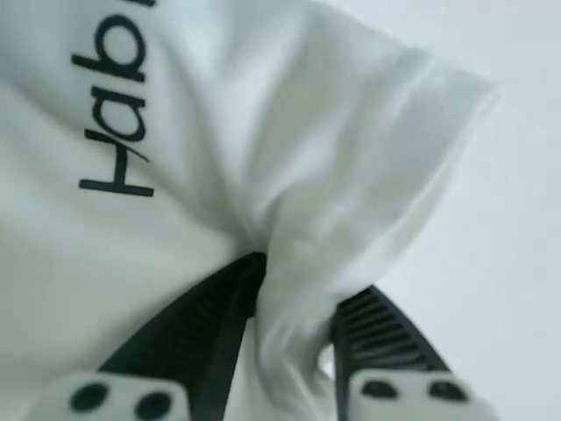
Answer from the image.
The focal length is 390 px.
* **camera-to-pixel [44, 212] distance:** 10.5 cm
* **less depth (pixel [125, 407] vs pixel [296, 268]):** pixel [125, 407]
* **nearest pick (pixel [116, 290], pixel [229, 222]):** pixel [116, 290]
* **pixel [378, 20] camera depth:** 12.7 cm
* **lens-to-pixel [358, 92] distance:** 12.9 cm
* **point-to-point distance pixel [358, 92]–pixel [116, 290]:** 9.6 cm
